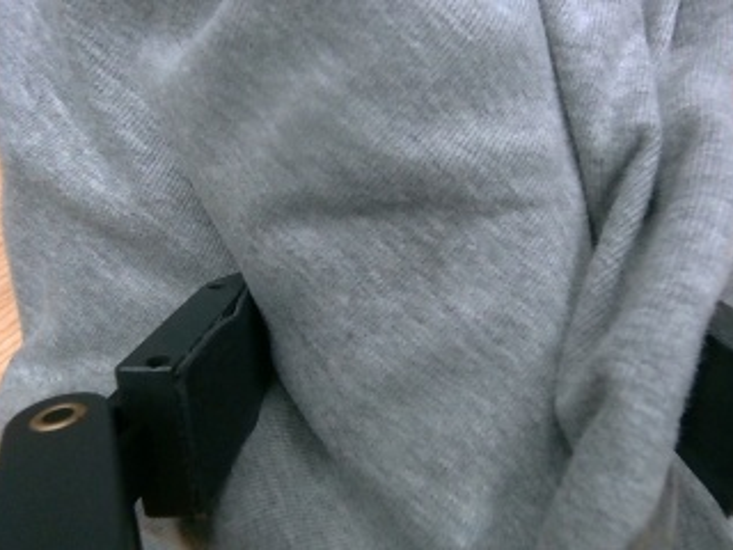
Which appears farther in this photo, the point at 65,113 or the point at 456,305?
the point at 65,113

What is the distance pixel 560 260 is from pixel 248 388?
0.191ft

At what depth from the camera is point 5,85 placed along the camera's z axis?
11.4cm

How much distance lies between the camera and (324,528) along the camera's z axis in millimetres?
86

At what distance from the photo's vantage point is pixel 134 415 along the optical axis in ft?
0.227

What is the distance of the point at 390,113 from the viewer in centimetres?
8.0

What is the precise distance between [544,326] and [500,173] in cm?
2.6

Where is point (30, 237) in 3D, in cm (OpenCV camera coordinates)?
(-7.3, -0.8, 11.2)

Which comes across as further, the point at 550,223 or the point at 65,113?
the point at 65,113

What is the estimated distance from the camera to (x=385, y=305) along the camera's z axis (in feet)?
0.273

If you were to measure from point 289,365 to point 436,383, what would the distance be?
27 mm

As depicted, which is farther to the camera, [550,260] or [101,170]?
[101,170]

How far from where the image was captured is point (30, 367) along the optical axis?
0.101 metres

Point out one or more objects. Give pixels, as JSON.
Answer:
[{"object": "grey cloth", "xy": [415, 193]}]

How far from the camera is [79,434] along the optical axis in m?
0.063

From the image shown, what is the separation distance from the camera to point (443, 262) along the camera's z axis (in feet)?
0.270

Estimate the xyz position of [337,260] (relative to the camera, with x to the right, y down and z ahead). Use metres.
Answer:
(-0.005, -0.003, 0.085)
